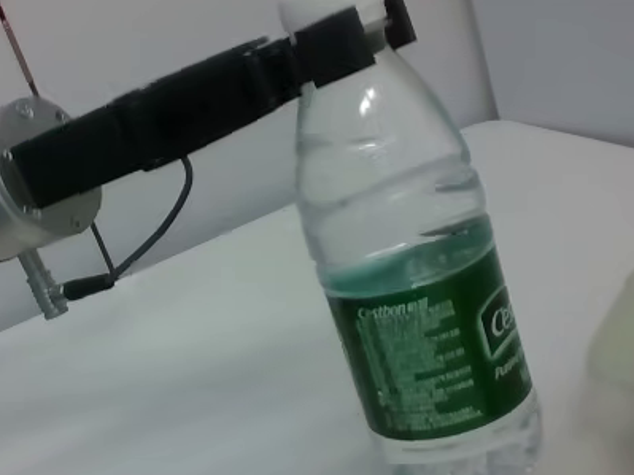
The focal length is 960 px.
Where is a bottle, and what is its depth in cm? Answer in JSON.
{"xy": [388, 191], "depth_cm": 30.1}
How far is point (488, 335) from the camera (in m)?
0.319
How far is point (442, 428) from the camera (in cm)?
32.8
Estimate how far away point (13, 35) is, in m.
0.713
